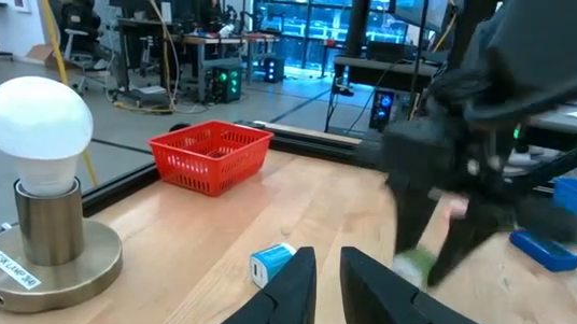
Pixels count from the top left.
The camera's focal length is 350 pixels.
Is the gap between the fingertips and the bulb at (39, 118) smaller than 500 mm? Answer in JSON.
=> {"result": true}
